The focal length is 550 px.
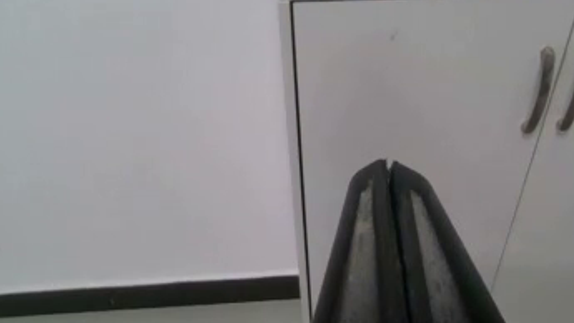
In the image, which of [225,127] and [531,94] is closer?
[531,94]

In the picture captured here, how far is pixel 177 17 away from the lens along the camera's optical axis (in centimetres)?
71.5

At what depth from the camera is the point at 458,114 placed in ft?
1.59

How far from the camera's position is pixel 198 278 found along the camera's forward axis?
3.393ft

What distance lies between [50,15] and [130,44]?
9.5 centimetres

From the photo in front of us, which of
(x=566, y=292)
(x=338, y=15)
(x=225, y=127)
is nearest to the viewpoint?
(x=338, y=15)

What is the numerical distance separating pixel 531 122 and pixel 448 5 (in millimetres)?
145

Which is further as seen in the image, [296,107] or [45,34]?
[45,34]

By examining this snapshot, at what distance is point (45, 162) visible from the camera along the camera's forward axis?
858mm

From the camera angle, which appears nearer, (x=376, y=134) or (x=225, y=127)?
(x=376, y=134)

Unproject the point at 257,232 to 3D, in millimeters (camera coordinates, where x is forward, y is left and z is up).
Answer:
(959, 49, -124)

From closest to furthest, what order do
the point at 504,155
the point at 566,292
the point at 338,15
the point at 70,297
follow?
the point at 338,15, the point at 504,155, the point at 566,292, the point at 70,297

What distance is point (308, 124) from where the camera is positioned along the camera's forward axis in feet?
1.58

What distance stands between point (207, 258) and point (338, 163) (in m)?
0.55

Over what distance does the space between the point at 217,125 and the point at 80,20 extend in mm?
217

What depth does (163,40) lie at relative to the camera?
2.409 feet

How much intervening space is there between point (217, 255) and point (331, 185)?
517mm

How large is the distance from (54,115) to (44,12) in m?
0.15

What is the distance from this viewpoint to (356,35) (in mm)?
431

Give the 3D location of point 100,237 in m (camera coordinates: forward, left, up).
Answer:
(0.963, 0.313, -0.130)

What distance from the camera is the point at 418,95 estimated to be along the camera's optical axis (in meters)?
0.47

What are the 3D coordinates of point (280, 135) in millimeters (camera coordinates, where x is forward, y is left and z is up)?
(825, 7, 37)

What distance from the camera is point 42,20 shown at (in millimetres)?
722
